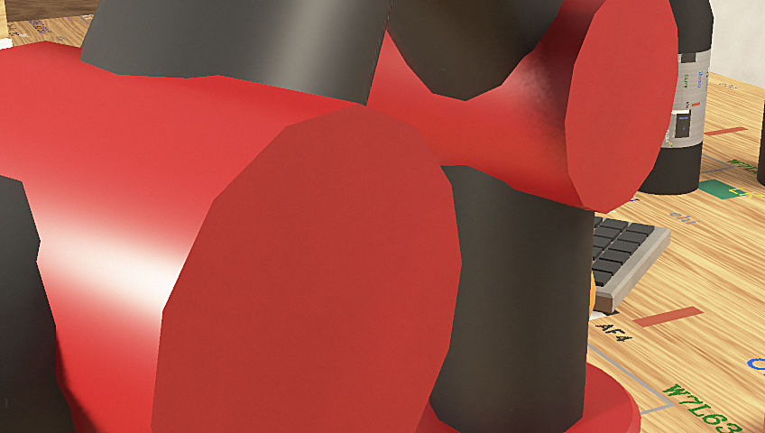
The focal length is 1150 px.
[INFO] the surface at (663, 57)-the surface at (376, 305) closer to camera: the surface at (376, 305)
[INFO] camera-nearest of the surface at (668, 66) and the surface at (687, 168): the surface at (668, 66)
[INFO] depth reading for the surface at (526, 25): 17 inches
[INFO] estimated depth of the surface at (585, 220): 20 inches
